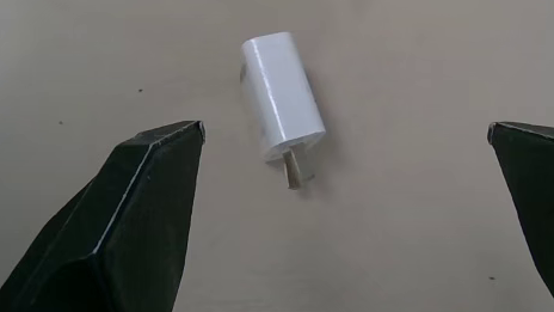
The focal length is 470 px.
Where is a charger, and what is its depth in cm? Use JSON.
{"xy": [282, 97], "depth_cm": 19.5}
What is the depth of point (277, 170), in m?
0.214
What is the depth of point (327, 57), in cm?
24.3
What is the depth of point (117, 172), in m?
0.069
